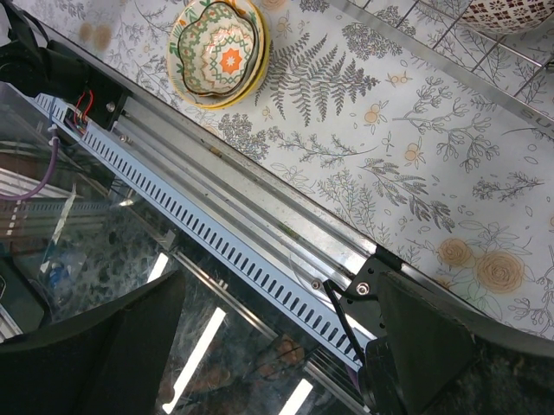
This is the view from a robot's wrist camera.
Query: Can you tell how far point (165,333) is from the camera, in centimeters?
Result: 8.2 cm
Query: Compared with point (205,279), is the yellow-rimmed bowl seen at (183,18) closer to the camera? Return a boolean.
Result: false
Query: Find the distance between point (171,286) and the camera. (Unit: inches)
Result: 3.9 in
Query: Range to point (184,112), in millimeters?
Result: 455 mm
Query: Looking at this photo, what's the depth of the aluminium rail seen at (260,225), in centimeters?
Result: 41.5 cm
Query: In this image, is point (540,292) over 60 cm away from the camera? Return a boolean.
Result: false
